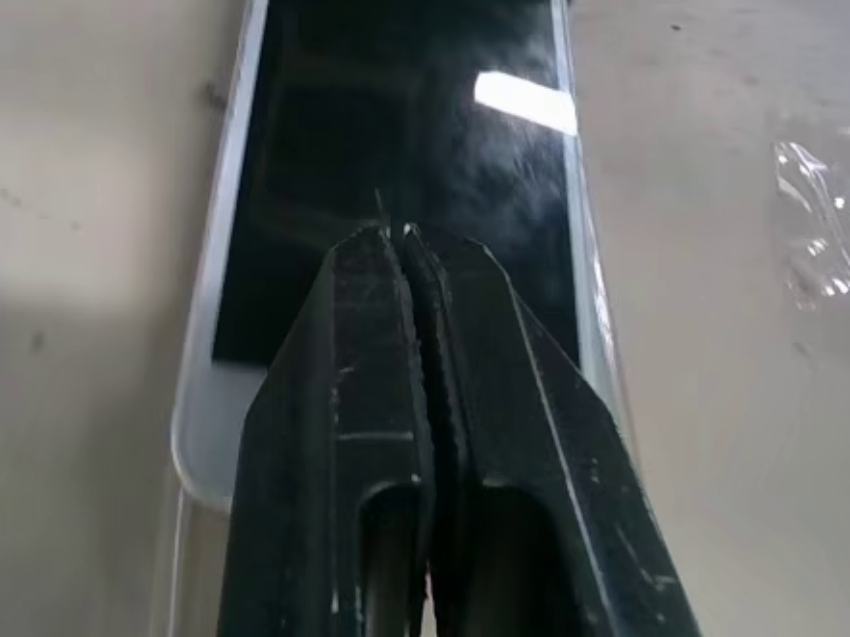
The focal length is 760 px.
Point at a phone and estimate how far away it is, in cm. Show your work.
Position in the image: (402, 89)
Edges: (216, 183), (576, 135)
Apparent size = sqrt((576 - 216)**2 + (183 - 135)**2) = 363 px
Physical size ~ 5.8 cm
Depth = focal length * physical size / apparent size = 760 * 5.8 / 363 = 12.1 cm
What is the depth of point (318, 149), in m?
0.114
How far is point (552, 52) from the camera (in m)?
0.129
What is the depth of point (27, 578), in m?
0.088
